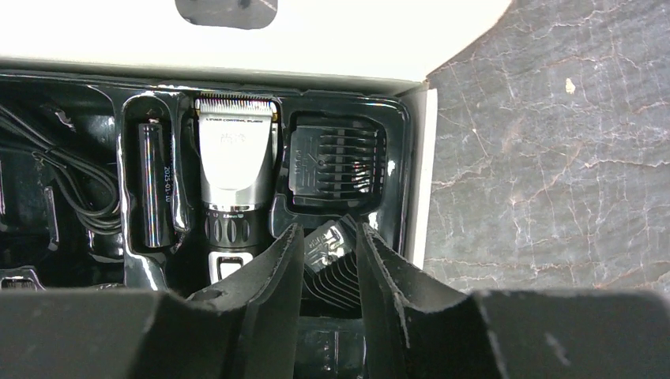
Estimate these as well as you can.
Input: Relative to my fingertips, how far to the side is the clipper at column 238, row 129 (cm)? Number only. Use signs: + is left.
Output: 5.0
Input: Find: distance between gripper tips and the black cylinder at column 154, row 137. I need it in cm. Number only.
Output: 10.1
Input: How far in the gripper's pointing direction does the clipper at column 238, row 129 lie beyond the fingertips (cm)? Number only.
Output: 5.9
